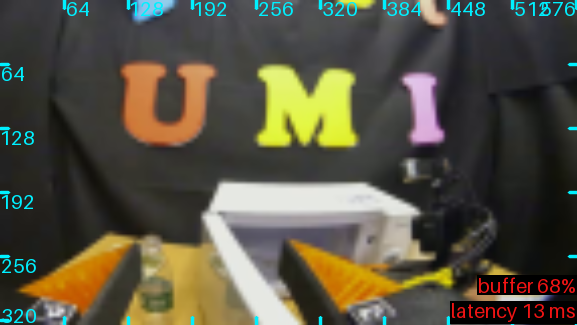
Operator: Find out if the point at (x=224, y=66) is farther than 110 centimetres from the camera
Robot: no
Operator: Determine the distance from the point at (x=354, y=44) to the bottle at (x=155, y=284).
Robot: about 100.8 centimetres
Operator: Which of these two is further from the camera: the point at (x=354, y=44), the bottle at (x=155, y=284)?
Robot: the point at (x=354, y=44)
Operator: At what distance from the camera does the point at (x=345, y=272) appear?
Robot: about 12.0 centimetres
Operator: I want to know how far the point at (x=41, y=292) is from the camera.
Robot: about 6.4 centimetres
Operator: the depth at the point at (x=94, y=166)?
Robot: about 73.6 centimetres
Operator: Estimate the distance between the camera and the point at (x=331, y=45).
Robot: about 91.7 centimetres
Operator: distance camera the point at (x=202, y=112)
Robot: about 82.7 centimetres
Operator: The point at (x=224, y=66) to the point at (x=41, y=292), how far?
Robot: about 89.0 centimetres
